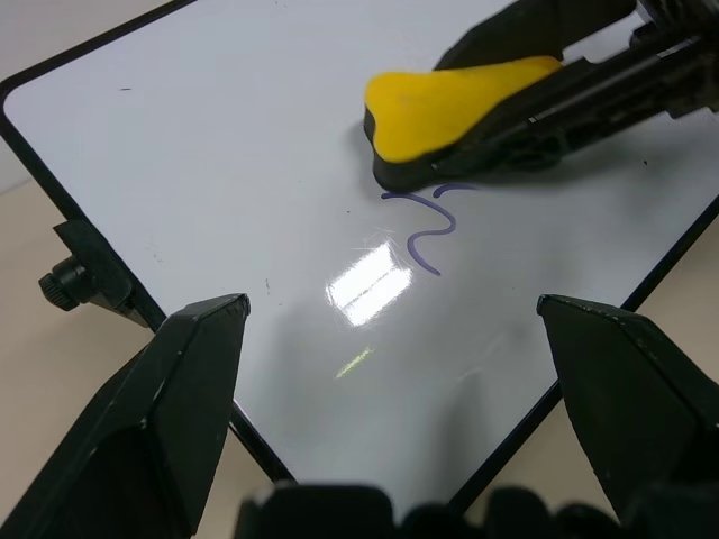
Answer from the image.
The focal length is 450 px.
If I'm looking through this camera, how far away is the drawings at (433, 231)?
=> ~15.1 centimetres.
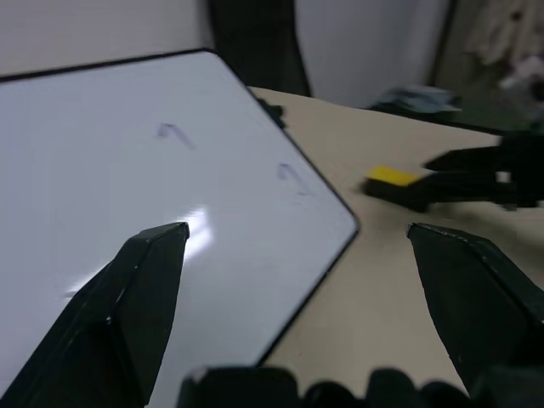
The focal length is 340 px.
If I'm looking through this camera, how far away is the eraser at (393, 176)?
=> ~32.9 centimetres.
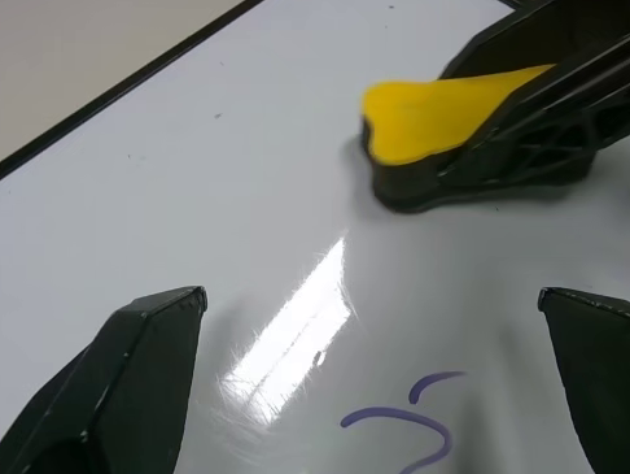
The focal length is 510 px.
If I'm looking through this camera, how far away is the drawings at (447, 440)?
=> ~12.0 centimetres.
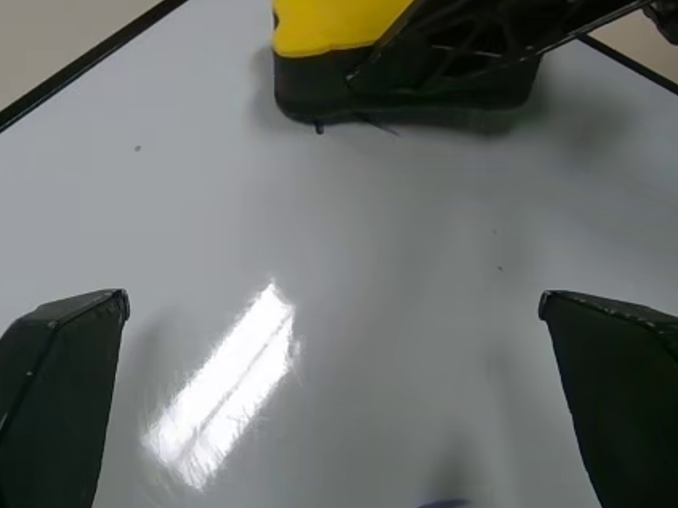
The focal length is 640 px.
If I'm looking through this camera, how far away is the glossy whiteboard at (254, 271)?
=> ~14.2 centimetres.
